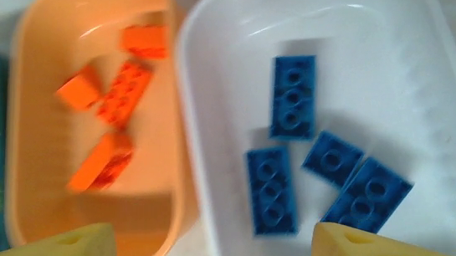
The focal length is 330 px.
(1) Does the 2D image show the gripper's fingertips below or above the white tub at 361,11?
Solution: Below
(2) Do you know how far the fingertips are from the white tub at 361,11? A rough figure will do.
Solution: Approx. 9 inches
